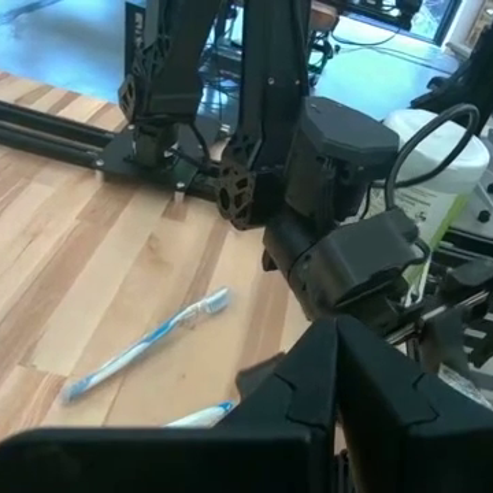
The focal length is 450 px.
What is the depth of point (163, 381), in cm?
39.7
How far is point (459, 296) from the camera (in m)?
0.280
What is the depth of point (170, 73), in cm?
47.7
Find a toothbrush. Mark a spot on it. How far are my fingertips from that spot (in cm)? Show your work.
Where the fingertips would meet: at (338, 328), depth: about 11.0 cm
Toothbrush: at (210, 306), depth: about 46.2 cm
Ahead = object depth - fingertip depth = 46.2 - 11.0 = 35.2 cm
Right of the fingertips: about -10.1 cm
Down from the fingertips: about 3.9 cm
Straight-line distance = sqrt(ahead^2 + right^2 + down^2) = sqrt(35.2^2 + (-10.1)^2 + 3.9^2) = 36.8 cm
